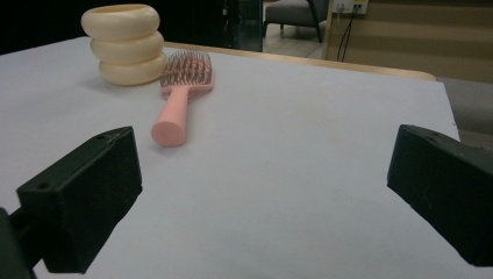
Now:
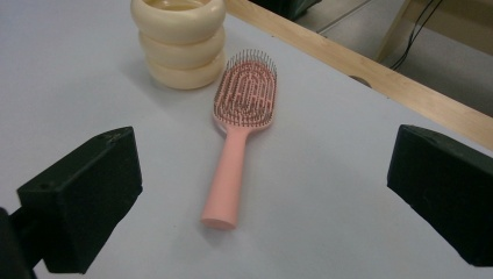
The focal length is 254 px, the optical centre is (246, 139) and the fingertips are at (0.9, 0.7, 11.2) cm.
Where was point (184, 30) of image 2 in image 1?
[125, 26]
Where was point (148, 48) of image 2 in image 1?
[99, 52]
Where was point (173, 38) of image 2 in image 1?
[118, 35]
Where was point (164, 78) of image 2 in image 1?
[116, 77]
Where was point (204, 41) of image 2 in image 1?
[144, 37]
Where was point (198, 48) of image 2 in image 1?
[140, 43]
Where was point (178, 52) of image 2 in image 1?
[124, 49]
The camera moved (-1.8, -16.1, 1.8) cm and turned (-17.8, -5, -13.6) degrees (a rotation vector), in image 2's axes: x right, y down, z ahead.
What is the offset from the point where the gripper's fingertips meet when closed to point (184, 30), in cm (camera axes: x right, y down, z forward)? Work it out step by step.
In image 1: (125, 26)
Lens distortion: small
Without the rotation = (125, 26) rotated by (17.8, 5, 13.6) degrees = (172, -111)
Shift in y = -111 - 30 = -141 px
Pixels from centre = -111 - 139 = -250 px
Depth = (focal length * move down - pixels from centre * move ahead) / shift = (254 * (-16.1) - (-250) * 1.8) / (-141) = (-4089.4 - (-450)) / (-141) = -3639.4 / (-141) = 25.8 cm
Right of the camera = (x - centre x) * depth / focal length = (184 - 246) * 25.8 / 254 = -6.3 cm
Down from the camera = (y - centre y) * depth / focal length = (30 - 139) * 25.8 / 254 = -11.1 cm
From the fingertips = (right, down, depth) - fingertips = (-6.3, -11.1, 25.8) - (0.9, 0.7, 11.2) = (-7.2, -11.8, 14.6) cm
Between the fingers? no
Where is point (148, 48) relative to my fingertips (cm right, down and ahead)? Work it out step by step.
In image 1: (99, 52)
Lens distortion: small
Without the rotation = (99, 52) rotated by (17.8, 5, 13.6) degrees = (140, -80)
Shift in y = -80 - 48 = -128 px
Pixels from centre = -80 - 139 = -219 px
Depth = (focal length * move down - pixels from centre * move ahead) / shift = (254 * (-16.1) - (-219) * 1.8) / (-128) = (-4089.4 - (-394.2)) / (-128) = -3695.2 / (-128) = 28.9 cm
Right of the camera ~ -11.2 cm
Down from the camera ~ -10.5 cm
From the fingertips = (right, down, depth) - fingertips = (-11.2, -10.5, 28.9) - (0.9, 0.7, 11.2) = (-12.1, -11.2, 17.7) cm
Between the fingers? no
